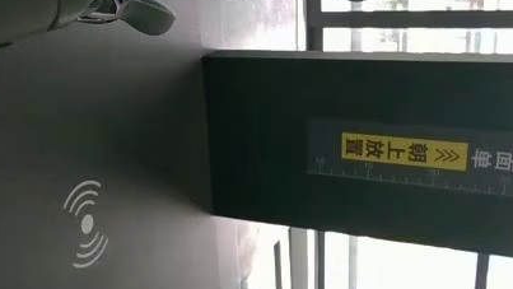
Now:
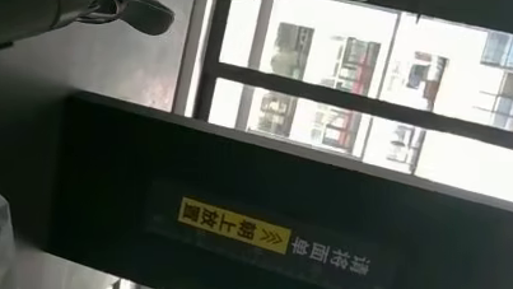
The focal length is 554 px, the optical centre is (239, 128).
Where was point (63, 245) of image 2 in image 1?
[229, 206]
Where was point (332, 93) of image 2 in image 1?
[446, 16]
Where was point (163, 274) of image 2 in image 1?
[338, 216]
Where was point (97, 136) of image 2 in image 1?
[241, 92]
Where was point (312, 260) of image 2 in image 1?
[499, 171]
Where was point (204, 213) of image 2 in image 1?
[368, 144]
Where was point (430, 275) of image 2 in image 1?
out of view
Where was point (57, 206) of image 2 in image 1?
[217, 169]
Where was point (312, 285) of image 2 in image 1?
[503, 198]
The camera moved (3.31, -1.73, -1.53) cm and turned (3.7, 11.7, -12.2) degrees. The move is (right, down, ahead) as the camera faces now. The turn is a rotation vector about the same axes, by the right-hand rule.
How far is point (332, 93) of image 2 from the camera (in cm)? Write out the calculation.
Same point in image 1: (446, 16)
Lens distortion: small
Corrected for the turn = (446, 16) rotated by (-3.7, -11.7, 12.2) degrees = (338, 89)
Parallax in x = 338 - 332 = 6 px, too small to triangulate
Estimated depth ≈ 307.3 cm
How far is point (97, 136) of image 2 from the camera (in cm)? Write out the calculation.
Same point in image 1: (241, 92)
Lens distortion: small
Corrected for the turn = (241, 92) rotated by (-3.7, -11.7, 12.2) degrees = (131, 116)
Parallax in x = 131 - 97 = 34 px
Pixels from centre = 131 - 239 = -108 px
Depth = (focal length × move right - pixels from centre × move ahead) / parallax = (554 × 3.31 - (-108) × (-1.53)) / 34 = (1833.74 - 165.24) / 34 = 1668.5 / 34 = 49.1 cm
